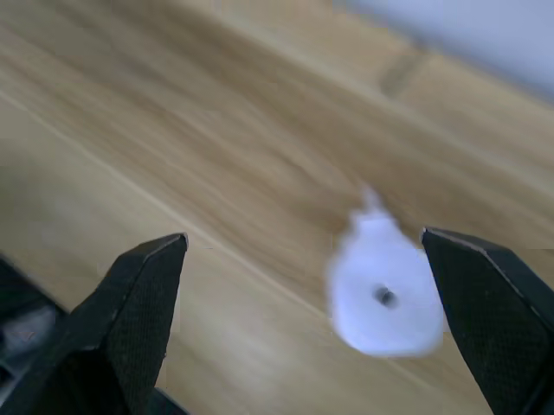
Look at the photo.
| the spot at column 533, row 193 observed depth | 7.9 inches |
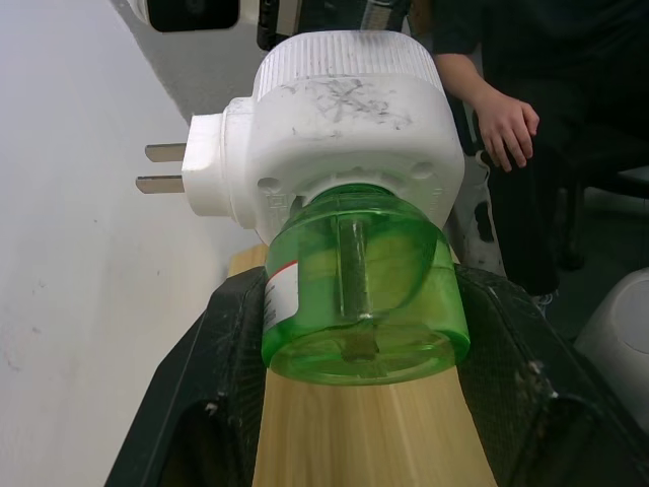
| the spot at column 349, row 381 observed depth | 3.6 inches |
